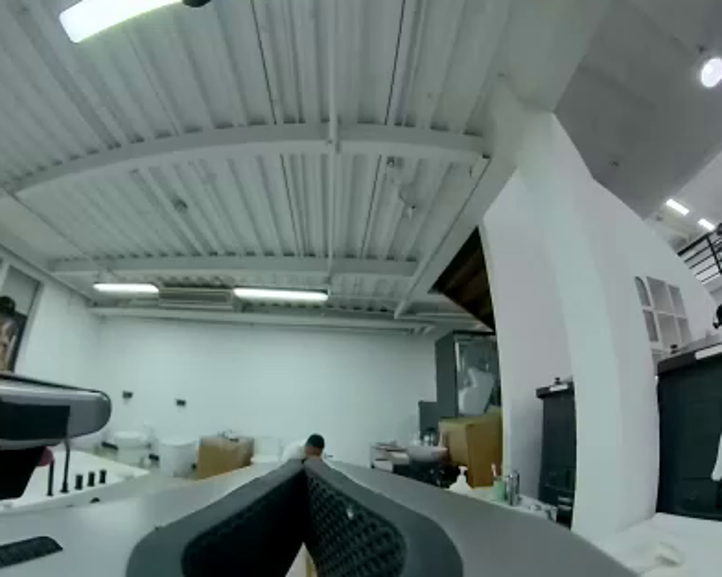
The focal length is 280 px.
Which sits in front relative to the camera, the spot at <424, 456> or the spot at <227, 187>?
the spot at <424, 456>
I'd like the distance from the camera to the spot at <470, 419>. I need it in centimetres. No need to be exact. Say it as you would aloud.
one hundred ninety-two centimetres
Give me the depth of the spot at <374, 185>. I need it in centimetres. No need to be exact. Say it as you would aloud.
two hundred twenty-seven centimetres
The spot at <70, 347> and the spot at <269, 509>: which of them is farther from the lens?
the spot at <70, 347>
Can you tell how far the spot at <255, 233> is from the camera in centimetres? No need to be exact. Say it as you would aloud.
two hundred seventy-eight centimetres
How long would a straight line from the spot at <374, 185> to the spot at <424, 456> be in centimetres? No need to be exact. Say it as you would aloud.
two hundred five centimetres
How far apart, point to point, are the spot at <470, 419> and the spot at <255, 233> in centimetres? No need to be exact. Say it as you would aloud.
two hundred sixty-two centimetres
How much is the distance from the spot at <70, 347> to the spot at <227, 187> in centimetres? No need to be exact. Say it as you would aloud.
four hundred twenty-eight centimetres
